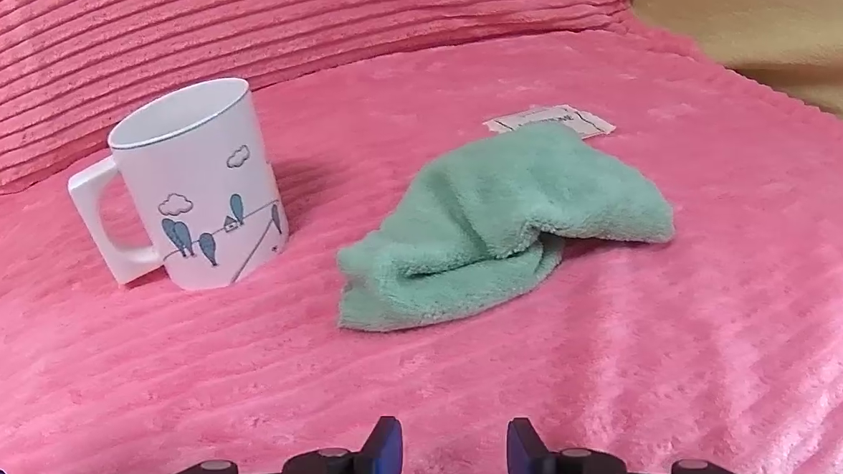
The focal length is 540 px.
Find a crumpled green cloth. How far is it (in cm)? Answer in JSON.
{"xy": [503, 234], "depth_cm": 24.8}
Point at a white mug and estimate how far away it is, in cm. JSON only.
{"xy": [198, 191], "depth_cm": 24.0}
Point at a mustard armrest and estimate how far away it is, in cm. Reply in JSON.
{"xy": [825, 31], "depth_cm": 39.9}
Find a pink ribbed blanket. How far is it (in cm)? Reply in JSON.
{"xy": [717, 340], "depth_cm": 23.4}
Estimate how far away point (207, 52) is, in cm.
44.8
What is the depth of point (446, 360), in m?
0.233
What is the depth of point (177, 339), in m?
0.248
